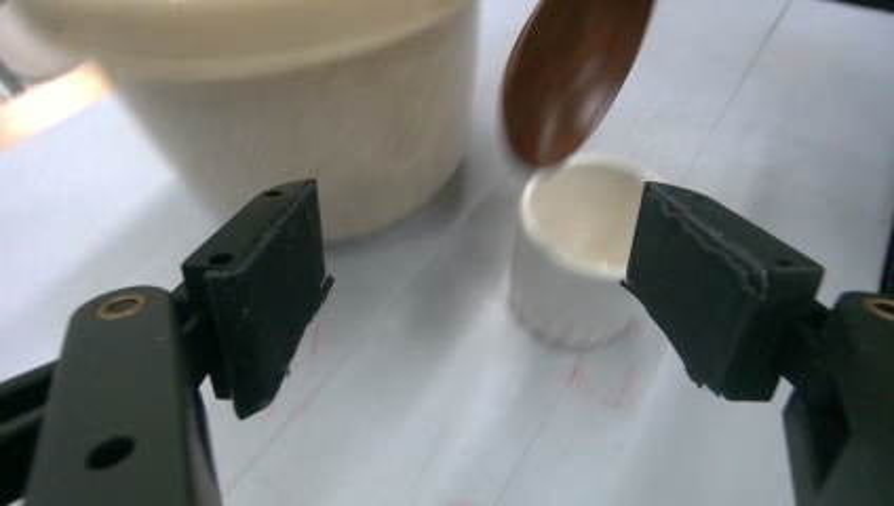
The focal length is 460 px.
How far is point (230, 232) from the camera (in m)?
0.08
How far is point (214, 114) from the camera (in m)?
0.17
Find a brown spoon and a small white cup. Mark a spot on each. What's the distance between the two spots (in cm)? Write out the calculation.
Brown spoon: pixel (570, 64), depth ~ 17.1 cm
Small white cup: pixel (572, 302), depth ~ 18.6 cm
Difference in the image plane ~ 9.1 cm
Depth difference = 18.6 - 17.1 = 1.5 cm
Total distance = sqrt(difference in the image plane**2 + depth difference**2) = sqrt(9.1**2 + 1.5**2) = 9.2 cm
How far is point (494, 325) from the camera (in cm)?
23.0
